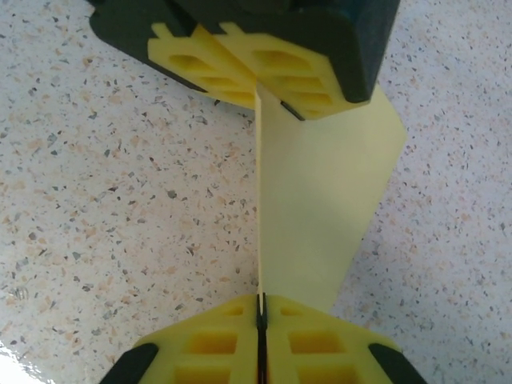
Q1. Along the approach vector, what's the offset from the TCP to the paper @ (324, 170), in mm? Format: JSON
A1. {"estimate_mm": 70}

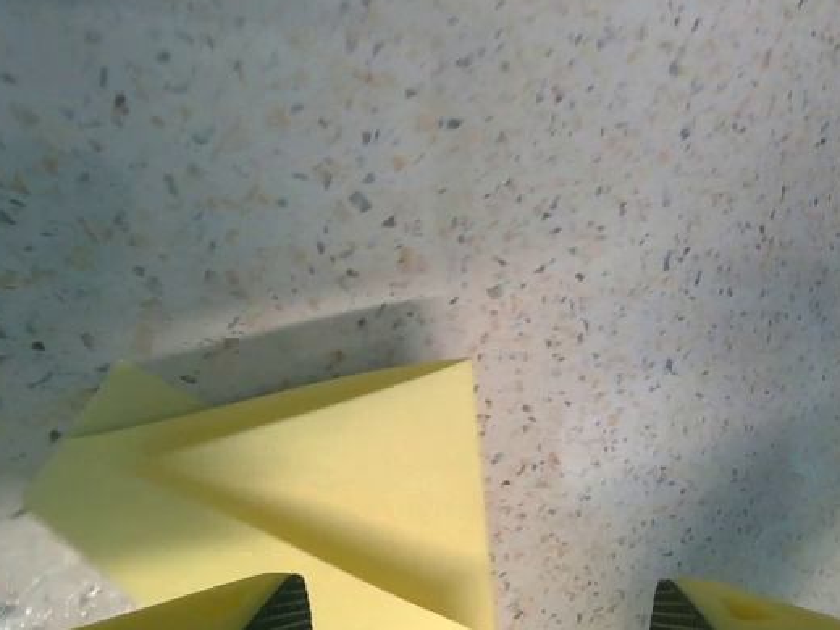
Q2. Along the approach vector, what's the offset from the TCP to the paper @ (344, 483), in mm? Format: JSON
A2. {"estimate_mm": 38}

